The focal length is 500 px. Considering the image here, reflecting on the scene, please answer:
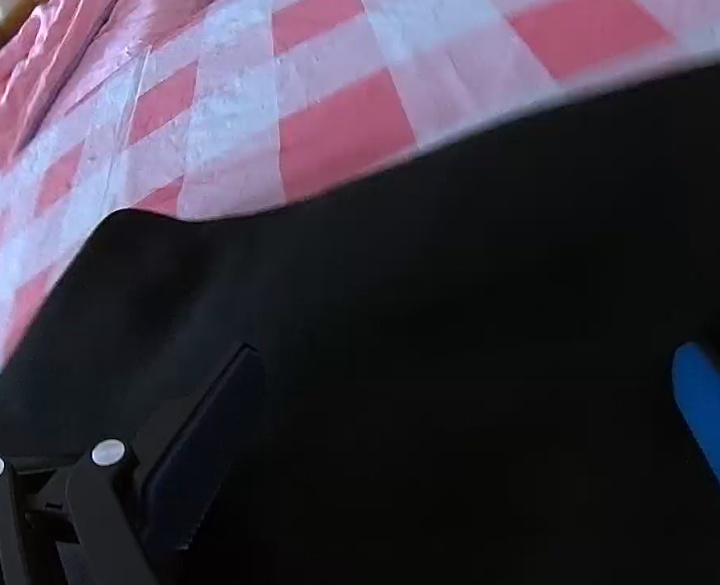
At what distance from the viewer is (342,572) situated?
10.5 cm

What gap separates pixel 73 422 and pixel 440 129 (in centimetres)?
18.0

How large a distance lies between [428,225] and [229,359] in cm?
6.0

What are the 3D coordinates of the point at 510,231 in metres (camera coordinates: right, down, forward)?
(0.037, -0.015, 0.117)

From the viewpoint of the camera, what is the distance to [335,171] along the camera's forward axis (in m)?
0.188

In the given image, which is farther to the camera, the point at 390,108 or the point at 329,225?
the point at 390,108

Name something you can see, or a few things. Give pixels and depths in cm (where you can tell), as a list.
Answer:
- pink quilt (29, 66)
- checked bedspread (471, 17): 19.8 cm
- pants (552, 259): 11.1 cm

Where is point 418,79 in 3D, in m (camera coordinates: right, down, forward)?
(0.022, -0.089, 0.193)

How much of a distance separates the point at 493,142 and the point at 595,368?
0.217ft

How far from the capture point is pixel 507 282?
0.115m

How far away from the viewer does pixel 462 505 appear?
101 millimetres

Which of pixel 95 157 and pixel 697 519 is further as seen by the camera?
pixel 95 157

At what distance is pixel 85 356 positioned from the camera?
168 mm

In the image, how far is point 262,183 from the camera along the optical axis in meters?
0.204

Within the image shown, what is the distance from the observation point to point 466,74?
183mm

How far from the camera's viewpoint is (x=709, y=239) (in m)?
0.095

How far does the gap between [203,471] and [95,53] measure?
987mm

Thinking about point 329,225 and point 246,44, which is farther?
point 246,44
